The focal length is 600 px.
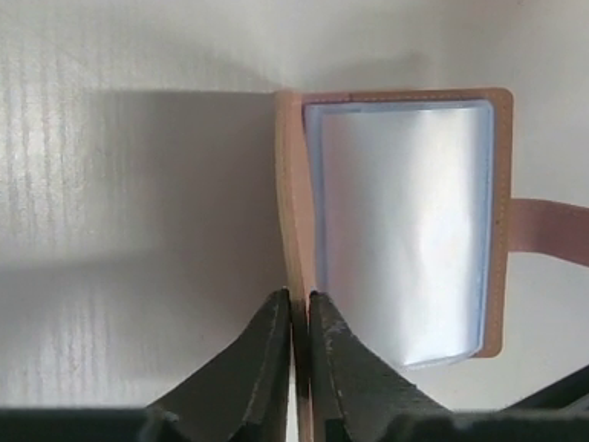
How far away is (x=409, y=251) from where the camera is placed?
0.202 metres

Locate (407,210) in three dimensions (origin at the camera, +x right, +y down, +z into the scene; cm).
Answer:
(3.7, -0.4, 20.0)

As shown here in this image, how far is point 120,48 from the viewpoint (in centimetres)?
16.5

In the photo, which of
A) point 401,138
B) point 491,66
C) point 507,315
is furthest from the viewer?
point 507,315

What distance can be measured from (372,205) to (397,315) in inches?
1.60

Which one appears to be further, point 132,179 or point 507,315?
point 507,315

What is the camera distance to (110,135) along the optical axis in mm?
166

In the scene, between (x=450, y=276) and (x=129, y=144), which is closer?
(x=129, y=144)

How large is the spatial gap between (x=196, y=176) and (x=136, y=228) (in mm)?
25

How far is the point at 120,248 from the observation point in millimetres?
172

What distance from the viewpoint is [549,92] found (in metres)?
0.305

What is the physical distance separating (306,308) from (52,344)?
0.074 metres

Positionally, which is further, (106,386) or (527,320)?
(527,320)

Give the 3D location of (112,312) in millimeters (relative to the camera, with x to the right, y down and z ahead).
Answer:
(-54, 27, 173)

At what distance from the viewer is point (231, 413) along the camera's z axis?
74mm

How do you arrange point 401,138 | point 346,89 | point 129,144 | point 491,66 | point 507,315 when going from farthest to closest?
1. point 507,315
2. point 491,66
3. point 346,89
4. point 401,138
5. point 129,144

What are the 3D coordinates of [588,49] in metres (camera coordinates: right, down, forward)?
(0.160, -0.094, 0.325)

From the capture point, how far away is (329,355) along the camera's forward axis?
0.098 metres

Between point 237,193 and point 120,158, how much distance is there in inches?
1.62

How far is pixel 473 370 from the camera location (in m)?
0.289

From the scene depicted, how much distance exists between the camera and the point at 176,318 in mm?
187

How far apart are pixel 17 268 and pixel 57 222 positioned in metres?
0.016
